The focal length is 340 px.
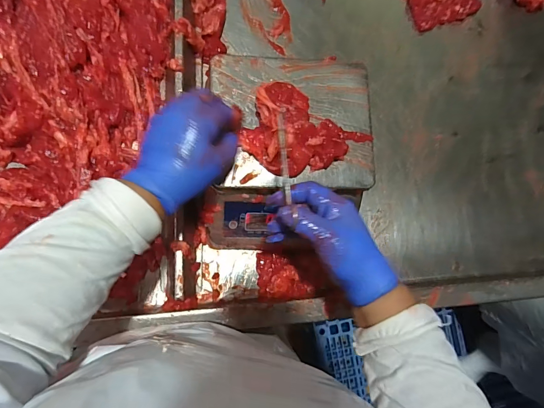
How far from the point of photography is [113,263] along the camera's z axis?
0.30 m

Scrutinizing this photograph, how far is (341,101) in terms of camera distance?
19.55 inches

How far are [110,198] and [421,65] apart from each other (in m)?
0.64

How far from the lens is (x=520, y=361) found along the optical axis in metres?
0.98

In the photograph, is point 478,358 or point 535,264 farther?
point 478,358

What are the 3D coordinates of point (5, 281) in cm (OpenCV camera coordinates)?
(-19.8, 5.7, 23.7)

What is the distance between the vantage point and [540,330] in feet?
2.77

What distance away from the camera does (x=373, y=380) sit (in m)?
0.37

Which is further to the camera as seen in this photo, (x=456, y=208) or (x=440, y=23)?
(x=440, y=23)

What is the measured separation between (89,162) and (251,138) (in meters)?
0.25

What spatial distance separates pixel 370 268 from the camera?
0.36 m

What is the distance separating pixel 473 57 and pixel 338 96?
39.3 centimetres

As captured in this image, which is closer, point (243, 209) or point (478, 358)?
point (243, 209)

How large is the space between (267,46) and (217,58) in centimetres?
18.2

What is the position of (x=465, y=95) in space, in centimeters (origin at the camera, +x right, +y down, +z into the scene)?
(36.5, -20.4, 69.3)

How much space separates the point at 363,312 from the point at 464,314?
1.03m

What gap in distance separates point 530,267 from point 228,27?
680 millimetres

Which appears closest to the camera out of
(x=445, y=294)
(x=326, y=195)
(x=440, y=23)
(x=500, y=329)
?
(x=326, y=195)

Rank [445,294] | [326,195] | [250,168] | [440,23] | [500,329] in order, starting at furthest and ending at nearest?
[500,329]
[440,23]
[445,294]
[250,168]
[326,195]

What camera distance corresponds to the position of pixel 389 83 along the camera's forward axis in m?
0.67

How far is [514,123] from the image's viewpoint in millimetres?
694

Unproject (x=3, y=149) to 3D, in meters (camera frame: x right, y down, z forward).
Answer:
(-0.405, -0.081, 0.490)

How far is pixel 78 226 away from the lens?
288mm
